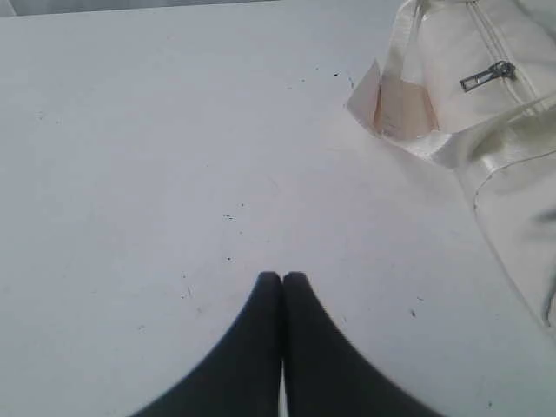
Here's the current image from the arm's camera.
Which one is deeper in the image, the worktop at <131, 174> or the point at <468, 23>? point at <468, 23>
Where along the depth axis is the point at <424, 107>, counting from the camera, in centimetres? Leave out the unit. 40.2
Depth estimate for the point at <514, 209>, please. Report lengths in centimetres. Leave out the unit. 27.0
